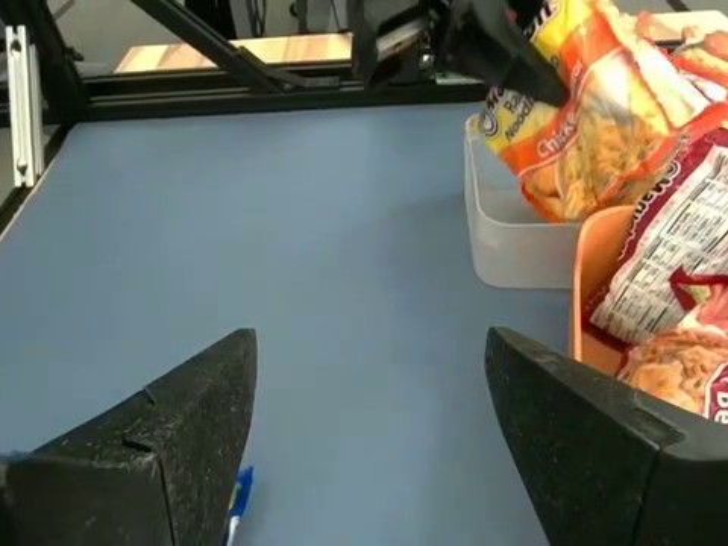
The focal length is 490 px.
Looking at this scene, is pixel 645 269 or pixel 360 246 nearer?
pixel 645 269

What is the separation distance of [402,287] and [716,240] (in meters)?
0.183

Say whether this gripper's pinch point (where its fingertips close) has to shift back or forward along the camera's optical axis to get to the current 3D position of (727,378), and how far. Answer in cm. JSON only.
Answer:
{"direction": "forward", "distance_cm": 11.2}

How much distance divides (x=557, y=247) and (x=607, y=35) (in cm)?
12.1

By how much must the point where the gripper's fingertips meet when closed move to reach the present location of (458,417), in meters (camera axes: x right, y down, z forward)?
(0.050, 0.066, 0.181)

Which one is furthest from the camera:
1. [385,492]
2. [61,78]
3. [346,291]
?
[61,78]

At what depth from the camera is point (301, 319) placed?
34.1cm

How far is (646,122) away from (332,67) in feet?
1.217

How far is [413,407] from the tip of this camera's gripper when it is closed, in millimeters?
198

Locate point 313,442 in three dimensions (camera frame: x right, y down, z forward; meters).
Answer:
(-0.029, 0.097, 0.283)

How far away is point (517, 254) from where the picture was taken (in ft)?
1.055

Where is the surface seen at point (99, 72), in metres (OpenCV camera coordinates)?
(-0.327, -0.249, 0.587)

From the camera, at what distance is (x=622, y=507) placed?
66 millimetres

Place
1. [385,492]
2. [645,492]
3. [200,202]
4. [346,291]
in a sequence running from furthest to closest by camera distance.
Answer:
[200,202] > [346,291] > [385,492] > [645,492]

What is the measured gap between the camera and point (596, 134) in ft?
0.867

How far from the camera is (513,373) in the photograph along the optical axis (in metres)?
0.094

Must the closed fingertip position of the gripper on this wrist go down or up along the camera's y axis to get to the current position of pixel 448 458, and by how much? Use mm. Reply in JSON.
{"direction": "down", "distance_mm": 84}

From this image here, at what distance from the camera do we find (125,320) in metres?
0.345

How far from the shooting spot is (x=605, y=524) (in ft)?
0.229

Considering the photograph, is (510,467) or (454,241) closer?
(510,467)

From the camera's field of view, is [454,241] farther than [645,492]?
Yes

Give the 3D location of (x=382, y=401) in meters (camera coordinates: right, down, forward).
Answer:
(0.011, 0.077, 0.298)

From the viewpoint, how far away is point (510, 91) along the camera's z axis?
29.2 cm

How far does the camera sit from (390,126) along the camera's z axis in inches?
19.61

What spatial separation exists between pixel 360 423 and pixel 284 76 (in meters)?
0.380

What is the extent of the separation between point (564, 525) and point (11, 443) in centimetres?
32.7

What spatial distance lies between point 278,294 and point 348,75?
0.297 meters
